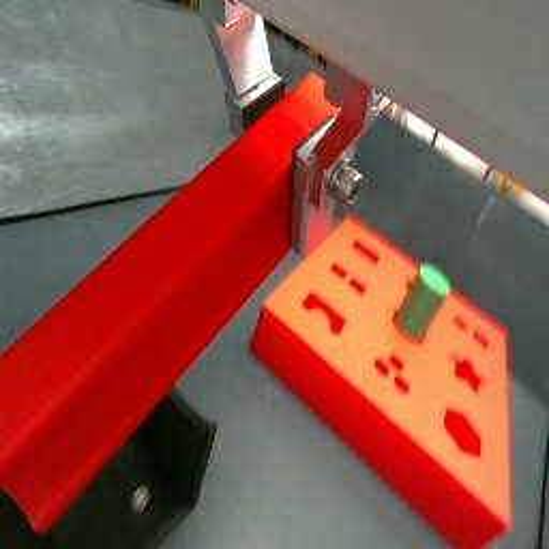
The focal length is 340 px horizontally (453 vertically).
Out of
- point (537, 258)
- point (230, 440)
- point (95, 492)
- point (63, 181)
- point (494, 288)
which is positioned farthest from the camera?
point (494, 288)

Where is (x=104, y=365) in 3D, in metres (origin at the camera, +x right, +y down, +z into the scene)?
(-0.047, 0.019, 0.094)

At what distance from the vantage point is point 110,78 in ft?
1.395

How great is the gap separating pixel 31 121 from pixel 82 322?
35.7 centimetres

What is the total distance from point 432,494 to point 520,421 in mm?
218

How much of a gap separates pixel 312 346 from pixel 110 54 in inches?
14.98

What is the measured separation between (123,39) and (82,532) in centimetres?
43.7

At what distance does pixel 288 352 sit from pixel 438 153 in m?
0.346

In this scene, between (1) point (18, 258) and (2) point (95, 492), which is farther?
(1) point (18, 258)

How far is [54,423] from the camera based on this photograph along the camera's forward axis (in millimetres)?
89

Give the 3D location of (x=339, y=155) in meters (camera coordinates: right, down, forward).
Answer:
(0.024, -0.030, 0.113)

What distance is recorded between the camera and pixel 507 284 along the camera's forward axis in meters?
0.452

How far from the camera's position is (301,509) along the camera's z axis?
0.256 m

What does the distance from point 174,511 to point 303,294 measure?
7.19 inches

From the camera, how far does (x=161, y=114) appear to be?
0.469 meters

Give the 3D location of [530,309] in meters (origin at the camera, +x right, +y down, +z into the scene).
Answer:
(0.348, 0.035, 0.439)

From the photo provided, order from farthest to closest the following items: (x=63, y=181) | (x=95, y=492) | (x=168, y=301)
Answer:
(x=63, y=181)
(x=95, y=492)
(x=168, y=301)

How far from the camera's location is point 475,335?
40.1cm

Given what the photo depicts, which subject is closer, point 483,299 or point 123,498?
point 123,498

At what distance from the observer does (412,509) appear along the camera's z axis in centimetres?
28.5

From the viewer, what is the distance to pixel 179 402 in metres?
0.210

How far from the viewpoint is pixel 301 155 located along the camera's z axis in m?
0.118

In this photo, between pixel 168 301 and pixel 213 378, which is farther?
pixel 213 378
